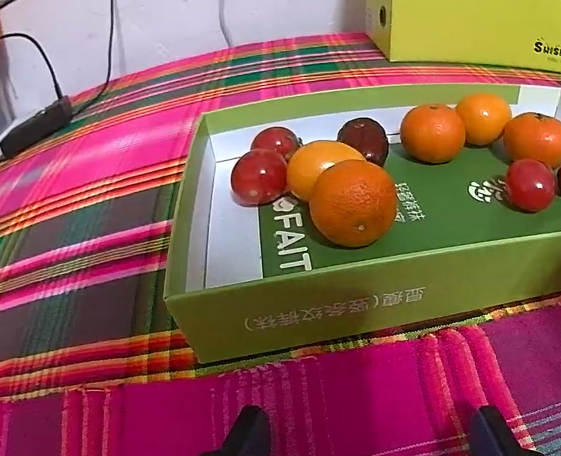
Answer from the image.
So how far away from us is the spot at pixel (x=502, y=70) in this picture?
From where the picture was taken, the spot at pixel (x=502, y=70) is about 366 mm away.
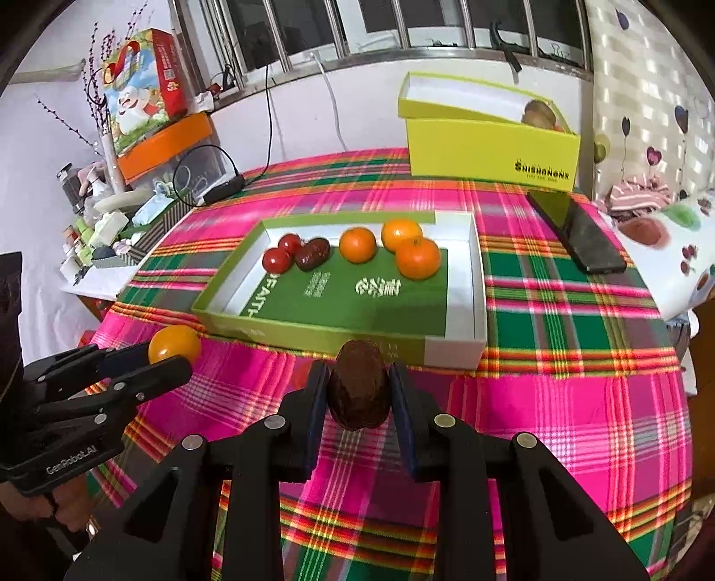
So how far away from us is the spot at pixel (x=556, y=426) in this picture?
From where the picture was taken, the spot at pixel (x=556, y=426) is about 131 mm away.
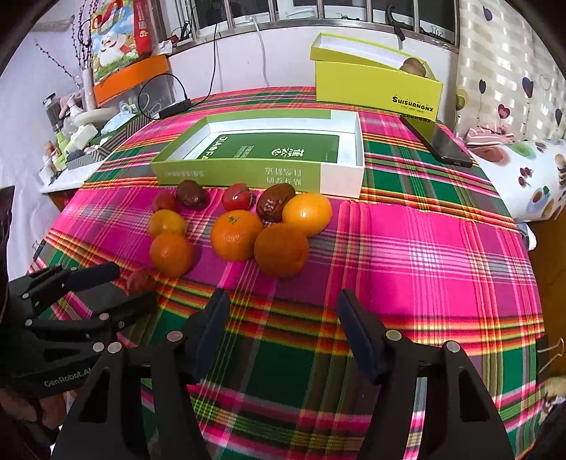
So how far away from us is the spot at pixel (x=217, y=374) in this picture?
From where the picture was taken, the spot at pixel (x=217, y=374) is about 114 mm away.
